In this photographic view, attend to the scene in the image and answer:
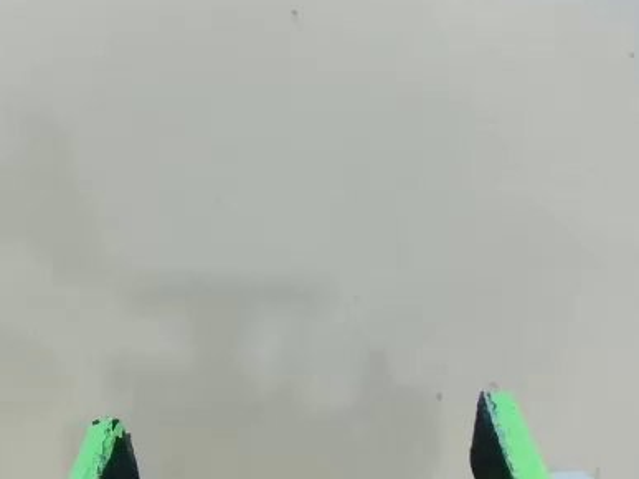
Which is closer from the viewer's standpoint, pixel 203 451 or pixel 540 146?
pixel 203 451

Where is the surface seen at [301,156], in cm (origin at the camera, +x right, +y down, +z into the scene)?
(-0.8, -3.7, 26.6)

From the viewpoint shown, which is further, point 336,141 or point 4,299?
point 336,141

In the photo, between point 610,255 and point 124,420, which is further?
point 610,255

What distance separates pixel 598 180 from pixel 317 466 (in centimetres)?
20.5

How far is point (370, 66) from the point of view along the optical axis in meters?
0.28

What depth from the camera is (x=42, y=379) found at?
227 mm

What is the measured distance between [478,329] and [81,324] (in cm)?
17.7

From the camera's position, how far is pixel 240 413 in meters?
0.24

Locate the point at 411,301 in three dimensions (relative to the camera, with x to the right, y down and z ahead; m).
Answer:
(0.042, 0.027, 0.266)

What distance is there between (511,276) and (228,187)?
0.14 metres

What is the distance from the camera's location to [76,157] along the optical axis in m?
0.25

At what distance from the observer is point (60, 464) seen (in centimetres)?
22.3

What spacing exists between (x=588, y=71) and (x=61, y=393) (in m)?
0.32

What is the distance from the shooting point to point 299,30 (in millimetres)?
277

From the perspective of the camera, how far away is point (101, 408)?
0.23 meters

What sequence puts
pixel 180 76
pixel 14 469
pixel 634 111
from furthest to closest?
pixel 634 111, pixel 180 76, pixel 14 469

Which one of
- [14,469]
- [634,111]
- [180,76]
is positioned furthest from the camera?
[634,111]

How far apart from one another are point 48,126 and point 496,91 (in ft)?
0.71

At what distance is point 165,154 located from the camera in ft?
0.83

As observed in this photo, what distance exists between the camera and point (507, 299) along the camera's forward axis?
0.904 ft

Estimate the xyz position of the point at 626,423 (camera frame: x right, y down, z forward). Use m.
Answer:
(0.167, 0.094, 0.281)

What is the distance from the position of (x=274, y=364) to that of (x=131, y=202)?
0.09 meters
